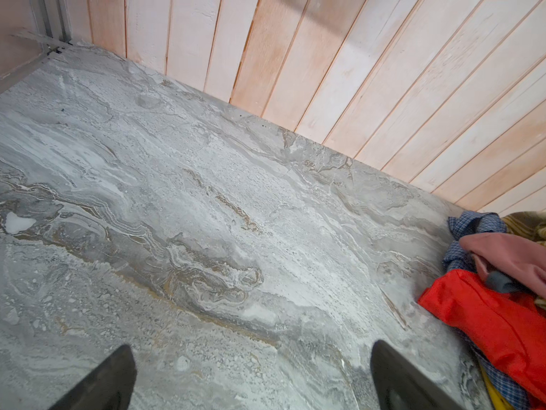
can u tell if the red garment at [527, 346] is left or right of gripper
right
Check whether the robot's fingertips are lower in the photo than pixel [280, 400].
no
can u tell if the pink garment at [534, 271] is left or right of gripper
right
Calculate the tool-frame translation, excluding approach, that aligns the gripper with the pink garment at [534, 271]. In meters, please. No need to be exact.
right 0.33 meters, down 0.09 meters
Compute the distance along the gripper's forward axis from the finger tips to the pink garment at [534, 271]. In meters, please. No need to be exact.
~0.16 meters
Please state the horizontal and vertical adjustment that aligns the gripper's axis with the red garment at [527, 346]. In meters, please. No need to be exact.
right 0.29 meters, down 0.14 meters
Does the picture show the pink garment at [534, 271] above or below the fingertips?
above
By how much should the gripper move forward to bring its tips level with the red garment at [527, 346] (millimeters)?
~104 millimeters
